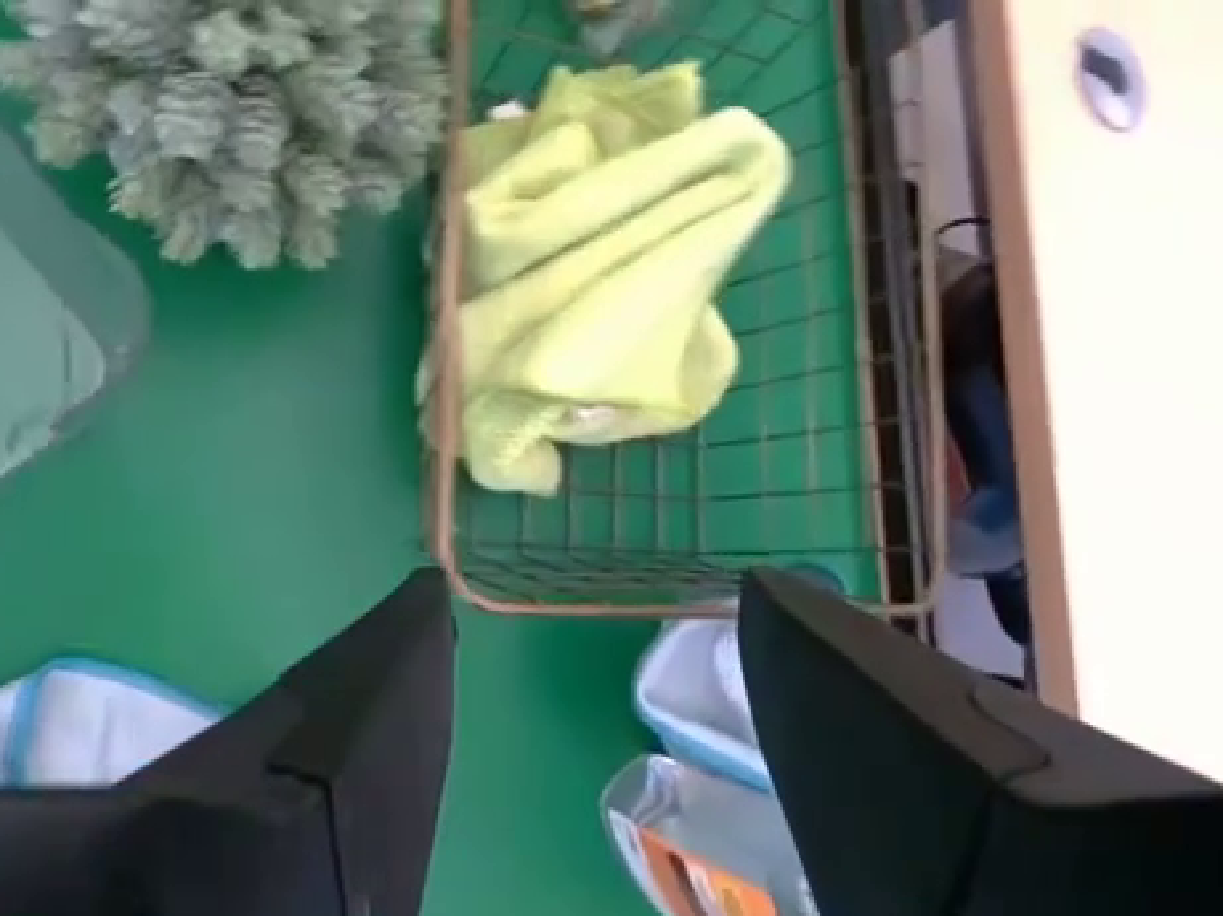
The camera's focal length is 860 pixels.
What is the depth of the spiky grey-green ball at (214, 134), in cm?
28.0
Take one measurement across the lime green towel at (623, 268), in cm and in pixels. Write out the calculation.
Actual span ~ 16.1 cm
Edge pixels: (621, 438), (627, 66)
Span in pixels = sqrt((627 - 621)**2 + (438 - 66)**2) = 372 px
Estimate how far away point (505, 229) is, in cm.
32.7
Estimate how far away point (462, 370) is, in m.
0.34
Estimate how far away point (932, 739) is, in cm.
6.5
